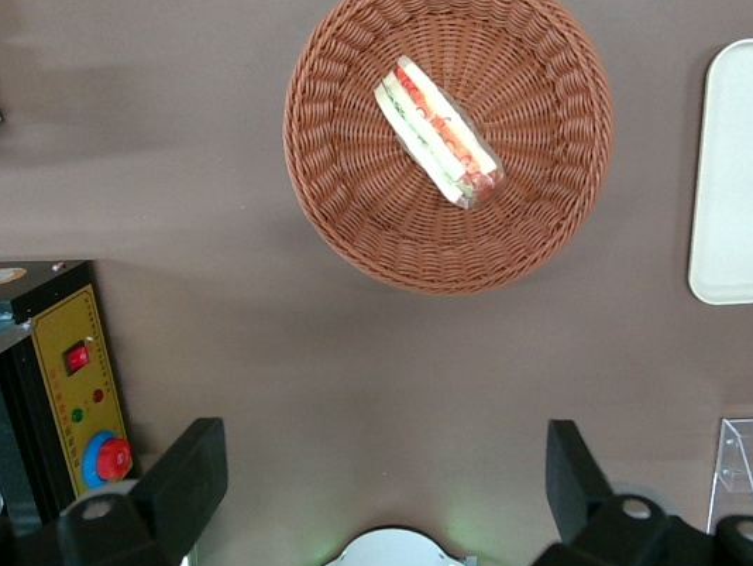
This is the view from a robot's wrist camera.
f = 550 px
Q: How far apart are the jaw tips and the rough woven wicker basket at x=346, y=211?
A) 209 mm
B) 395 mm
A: B
